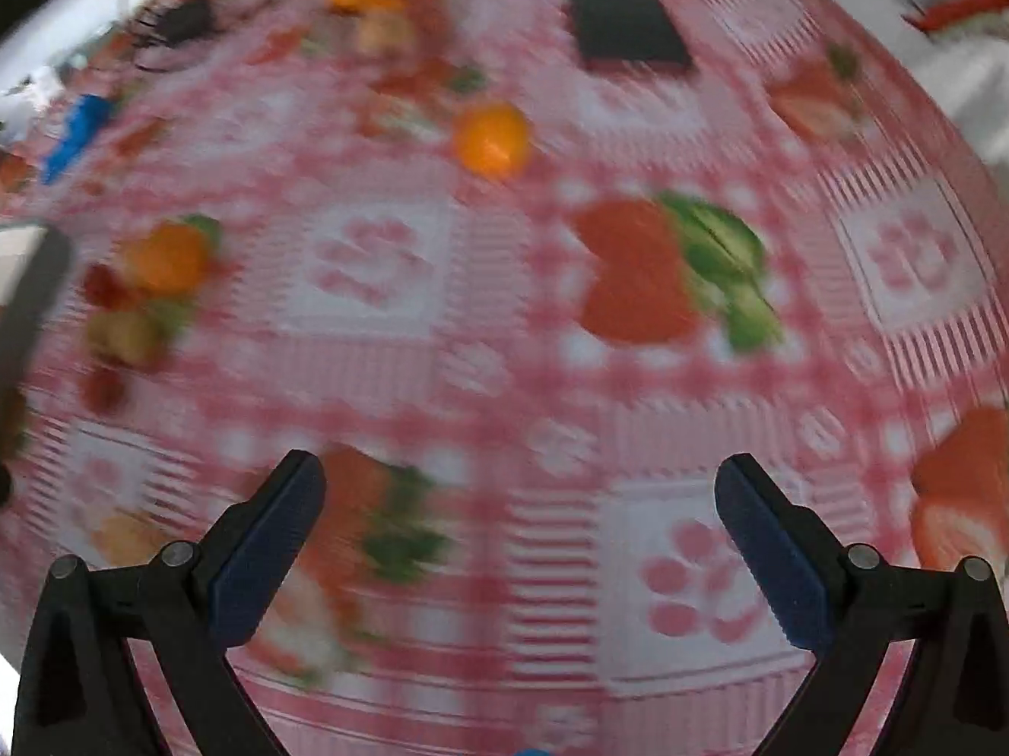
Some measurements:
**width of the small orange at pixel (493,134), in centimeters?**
I'd say 3.4cm.

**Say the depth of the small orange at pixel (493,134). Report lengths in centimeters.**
Estimated at 18.9cm.

